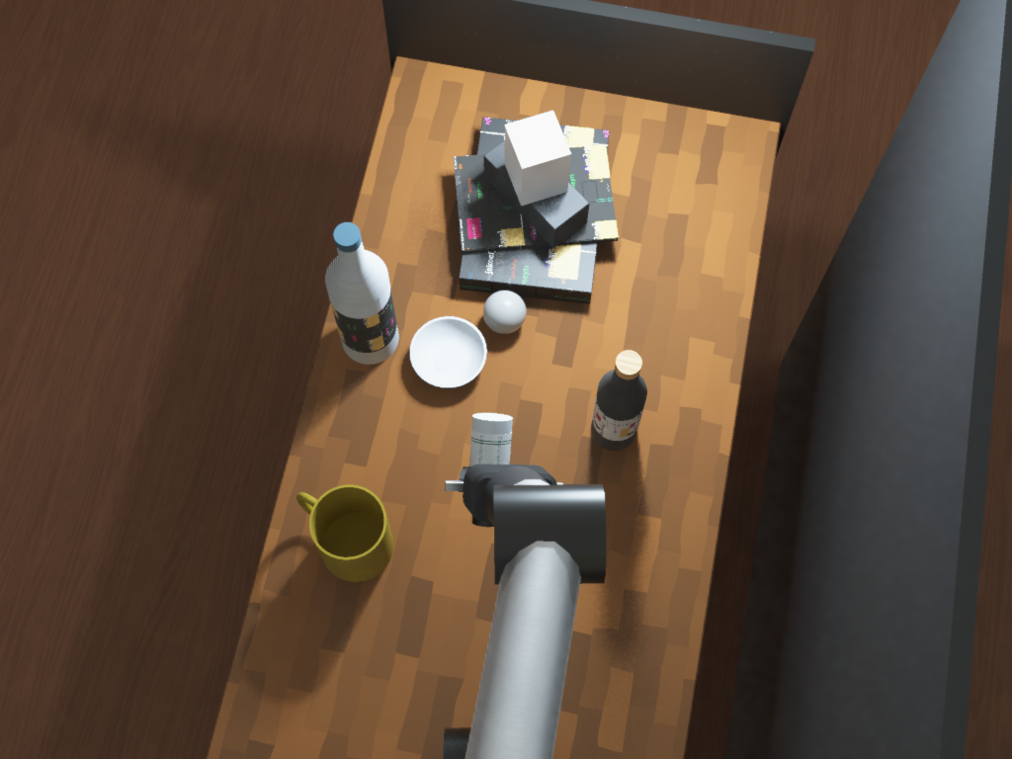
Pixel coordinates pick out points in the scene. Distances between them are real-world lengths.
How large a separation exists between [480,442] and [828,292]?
1014mm

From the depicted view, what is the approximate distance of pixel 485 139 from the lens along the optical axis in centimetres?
193.7

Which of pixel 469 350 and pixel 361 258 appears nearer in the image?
pixel 361 258

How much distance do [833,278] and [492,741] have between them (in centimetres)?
137.6

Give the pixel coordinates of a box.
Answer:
(537, 157)

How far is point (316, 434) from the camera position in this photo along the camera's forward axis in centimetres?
182.1

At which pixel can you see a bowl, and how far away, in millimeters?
[448,352], 1859 millimeters

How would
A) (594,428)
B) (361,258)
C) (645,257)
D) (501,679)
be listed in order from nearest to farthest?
(501,679) → (361,258) → (594,428) → (645,257)

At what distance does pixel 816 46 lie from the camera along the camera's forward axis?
3.071 m

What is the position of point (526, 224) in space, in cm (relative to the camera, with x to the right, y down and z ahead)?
(2.7, -20.6, 187.9)

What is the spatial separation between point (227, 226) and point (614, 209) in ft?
4.106

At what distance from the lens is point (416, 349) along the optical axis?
184.4 centimetres

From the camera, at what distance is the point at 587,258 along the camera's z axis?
1.872m

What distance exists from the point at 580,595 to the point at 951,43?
31.96 inches

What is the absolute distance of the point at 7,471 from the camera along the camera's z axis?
8.910 ft

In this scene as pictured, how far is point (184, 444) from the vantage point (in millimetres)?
2737

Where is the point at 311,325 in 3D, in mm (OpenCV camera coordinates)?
(-390, -108, 2828)

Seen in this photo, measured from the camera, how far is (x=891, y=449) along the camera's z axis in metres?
1.614

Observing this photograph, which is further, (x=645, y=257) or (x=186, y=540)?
(x=186, y=540)
